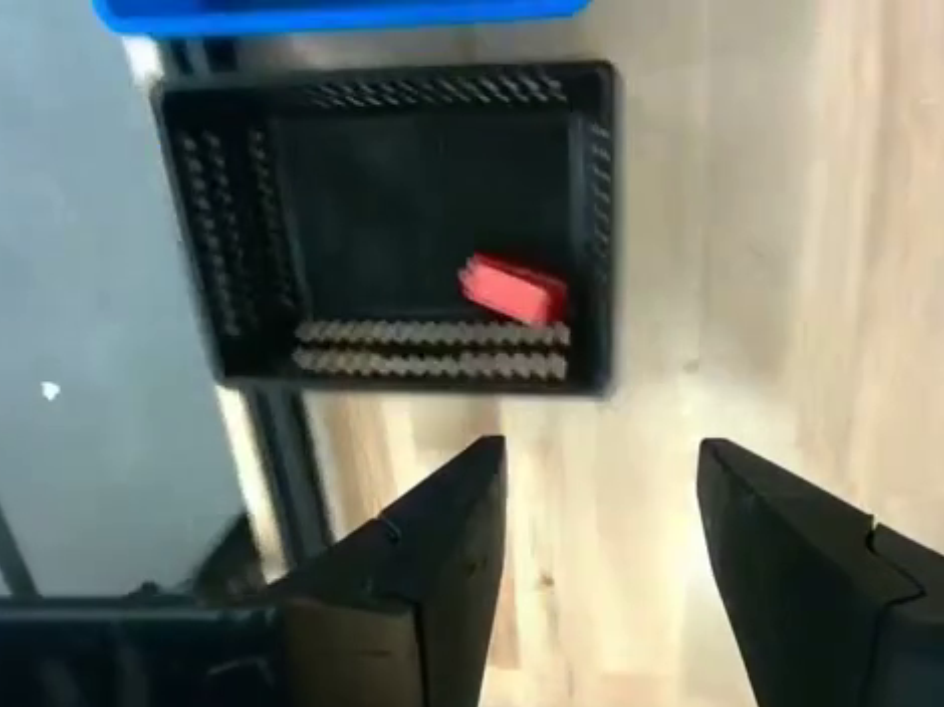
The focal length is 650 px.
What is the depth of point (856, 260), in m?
0.26
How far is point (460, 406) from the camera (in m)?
0.30
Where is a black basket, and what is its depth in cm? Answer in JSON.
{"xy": [360, 177], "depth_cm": 26.3}
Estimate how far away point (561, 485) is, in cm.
31.4
